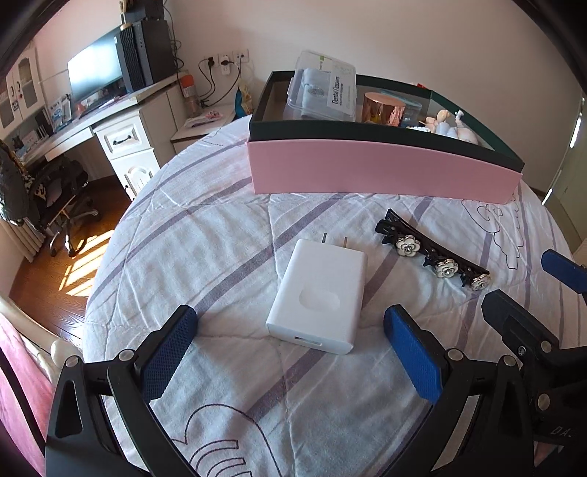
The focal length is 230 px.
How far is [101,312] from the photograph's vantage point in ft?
0.344

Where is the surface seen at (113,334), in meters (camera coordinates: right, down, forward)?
(-0.105, 0.055, 0.097)

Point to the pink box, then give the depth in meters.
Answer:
(382, 173), 0.155 meters

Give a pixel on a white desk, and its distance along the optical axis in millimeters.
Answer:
(120,120), 640 millimeters

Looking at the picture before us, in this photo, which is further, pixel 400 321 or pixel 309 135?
pixel 309 135

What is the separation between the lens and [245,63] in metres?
0.932

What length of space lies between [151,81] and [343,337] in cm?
118.6

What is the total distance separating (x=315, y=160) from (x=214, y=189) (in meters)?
0.084

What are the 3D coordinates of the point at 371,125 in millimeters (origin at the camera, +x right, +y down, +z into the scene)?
(55, -77, 129)

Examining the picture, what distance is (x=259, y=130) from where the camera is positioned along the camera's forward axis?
0.134m

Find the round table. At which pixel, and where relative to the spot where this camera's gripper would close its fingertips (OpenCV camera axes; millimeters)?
(220, 235), offset (-44, -39, 11)

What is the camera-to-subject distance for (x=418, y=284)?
117mm

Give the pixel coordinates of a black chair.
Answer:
(47, 186)

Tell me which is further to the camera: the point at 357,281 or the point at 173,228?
the point at 173,228

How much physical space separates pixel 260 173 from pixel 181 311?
10.8 centimetres

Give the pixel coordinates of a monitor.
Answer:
(94, 79)

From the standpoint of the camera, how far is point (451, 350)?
6.3 cm

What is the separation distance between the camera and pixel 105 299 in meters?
0.111

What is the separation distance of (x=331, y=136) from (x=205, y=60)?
4.221ft

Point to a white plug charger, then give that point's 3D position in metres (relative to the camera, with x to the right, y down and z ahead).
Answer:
[317,294], at (0.013, 0.023, 0.096)

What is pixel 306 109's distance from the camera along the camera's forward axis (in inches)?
6.21

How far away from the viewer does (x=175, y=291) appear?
116mm

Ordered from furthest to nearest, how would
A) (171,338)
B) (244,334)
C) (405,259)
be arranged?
1. (405,259)
2. (244,334)
3. (171,338)
